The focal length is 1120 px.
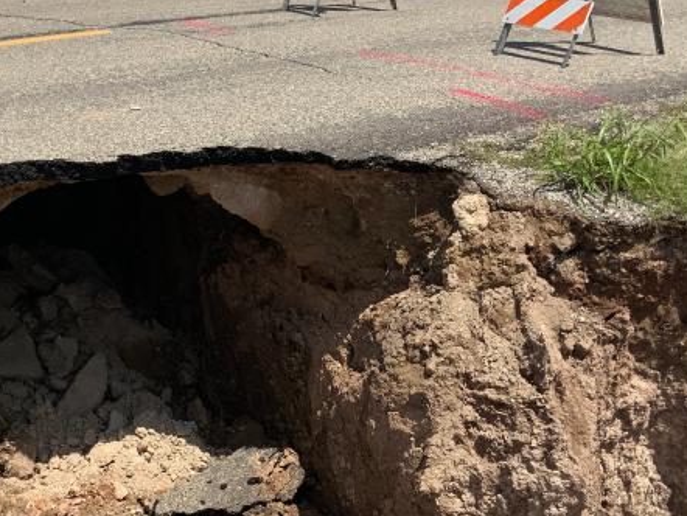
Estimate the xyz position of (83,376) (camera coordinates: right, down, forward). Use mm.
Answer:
(-1610, 739, 6802)

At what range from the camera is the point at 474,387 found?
492 cm

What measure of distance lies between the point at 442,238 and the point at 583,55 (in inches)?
160

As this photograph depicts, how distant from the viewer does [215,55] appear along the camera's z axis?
8502 millimetres

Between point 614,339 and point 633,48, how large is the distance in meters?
4.71

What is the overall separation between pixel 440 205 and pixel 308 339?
1.11 m

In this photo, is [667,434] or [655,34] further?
[655,34]

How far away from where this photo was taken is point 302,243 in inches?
234

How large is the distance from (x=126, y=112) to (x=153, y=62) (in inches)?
68.3

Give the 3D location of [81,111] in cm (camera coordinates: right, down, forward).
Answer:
(-156, -88, 656)

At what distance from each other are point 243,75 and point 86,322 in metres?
2.02

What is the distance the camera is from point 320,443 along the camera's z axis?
582 cm

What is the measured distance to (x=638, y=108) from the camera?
7.03 m

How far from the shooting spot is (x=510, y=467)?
485 centimetres

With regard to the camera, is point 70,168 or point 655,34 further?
point 655,34

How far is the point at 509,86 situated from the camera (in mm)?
7611

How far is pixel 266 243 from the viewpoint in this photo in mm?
6342

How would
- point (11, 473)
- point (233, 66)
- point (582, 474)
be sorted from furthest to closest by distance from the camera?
point (233, 66)
point (11, 473)
point (582, 474)

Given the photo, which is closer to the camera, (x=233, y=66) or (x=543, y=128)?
(x=543, y=128)

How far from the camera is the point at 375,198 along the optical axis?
18.7 ft

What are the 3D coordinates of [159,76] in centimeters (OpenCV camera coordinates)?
(-127, -125, 764)

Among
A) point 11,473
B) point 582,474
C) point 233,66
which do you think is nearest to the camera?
point 582,474

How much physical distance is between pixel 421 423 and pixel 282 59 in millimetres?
4057
